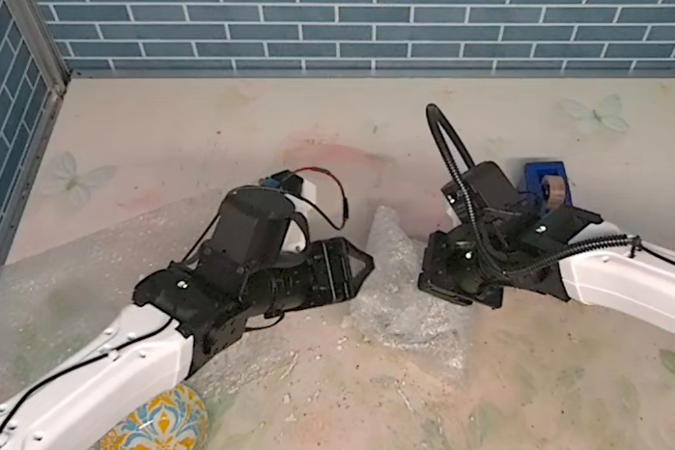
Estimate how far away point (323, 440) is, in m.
0.850
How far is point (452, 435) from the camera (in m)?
0.856
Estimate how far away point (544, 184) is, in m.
0.998
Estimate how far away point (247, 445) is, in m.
0.848
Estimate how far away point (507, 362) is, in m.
0.914
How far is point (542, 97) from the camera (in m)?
1.222
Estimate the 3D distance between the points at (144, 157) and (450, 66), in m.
0.543
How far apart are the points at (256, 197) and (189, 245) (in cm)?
39.1
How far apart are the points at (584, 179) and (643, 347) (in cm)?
27.1
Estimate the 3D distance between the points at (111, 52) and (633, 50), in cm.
91.2
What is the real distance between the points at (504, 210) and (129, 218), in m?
0.590
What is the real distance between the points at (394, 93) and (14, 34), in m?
0.627
